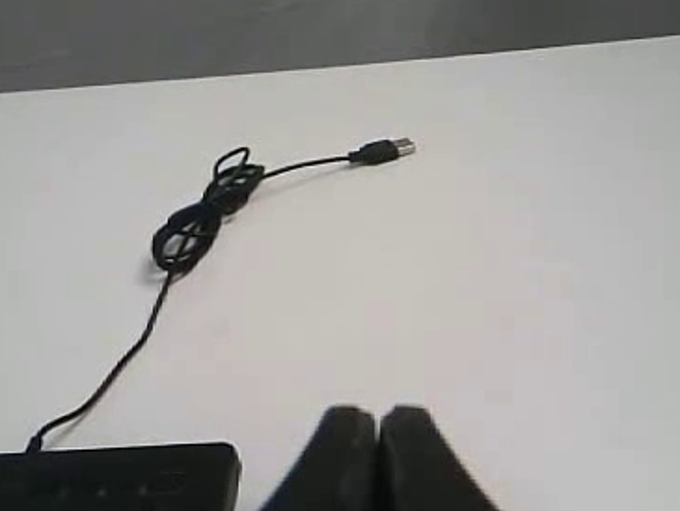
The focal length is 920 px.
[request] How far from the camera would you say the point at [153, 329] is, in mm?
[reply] about 429 mm
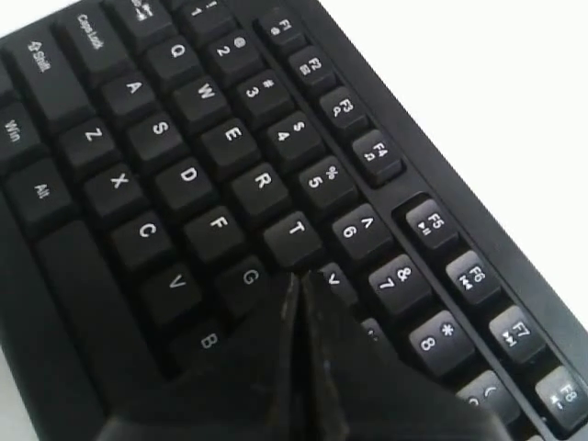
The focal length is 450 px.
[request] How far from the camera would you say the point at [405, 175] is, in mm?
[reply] about 144 mm
